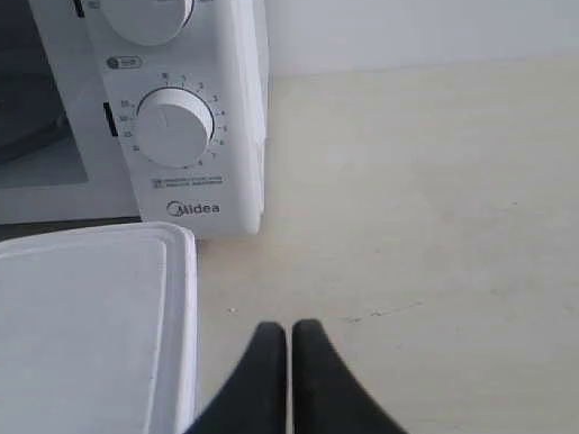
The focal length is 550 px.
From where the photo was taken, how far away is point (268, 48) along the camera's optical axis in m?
0.64

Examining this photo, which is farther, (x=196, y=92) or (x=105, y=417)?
(x=196, y=92)

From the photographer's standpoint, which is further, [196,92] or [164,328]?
[196,92]

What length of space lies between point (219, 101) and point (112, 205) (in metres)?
0.14

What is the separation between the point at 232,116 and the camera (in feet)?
1.11

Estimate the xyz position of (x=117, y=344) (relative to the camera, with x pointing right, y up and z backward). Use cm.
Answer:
(-8.4, -6.2, -27.3)

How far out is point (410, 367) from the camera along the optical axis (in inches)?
12.75

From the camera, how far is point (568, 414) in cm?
29.4

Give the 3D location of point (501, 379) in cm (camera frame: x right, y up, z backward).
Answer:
(11.9, -9.1, -31.4)

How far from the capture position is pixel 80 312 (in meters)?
0.29

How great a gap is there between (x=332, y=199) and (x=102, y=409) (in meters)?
0.27

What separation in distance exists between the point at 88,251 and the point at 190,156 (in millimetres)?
83

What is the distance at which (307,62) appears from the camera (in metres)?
0.67

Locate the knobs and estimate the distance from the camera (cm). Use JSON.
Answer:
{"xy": [174, 126], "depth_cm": 32.5}

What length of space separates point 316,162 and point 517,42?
0.33 meters

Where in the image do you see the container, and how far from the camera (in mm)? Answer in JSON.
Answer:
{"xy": [57, 349], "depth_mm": 273}

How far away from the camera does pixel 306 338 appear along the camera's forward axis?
0.11 m

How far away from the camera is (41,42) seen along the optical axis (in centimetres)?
33.8

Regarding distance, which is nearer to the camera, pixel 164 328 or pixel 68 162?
pixel 164 328
